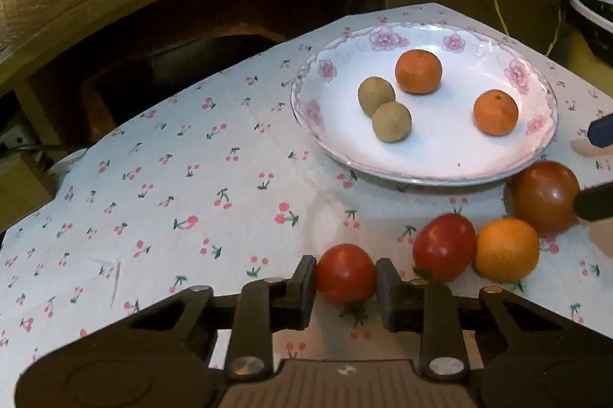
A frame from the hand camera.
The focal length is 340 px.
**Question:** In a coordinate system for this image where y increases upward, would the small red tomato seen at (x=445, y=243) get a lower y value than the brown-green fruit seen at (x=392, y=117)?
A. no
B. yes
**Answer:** B. yes

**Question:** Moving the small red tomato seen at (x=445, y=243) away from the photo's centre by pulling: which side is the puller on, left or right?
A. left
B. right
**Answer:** B. right

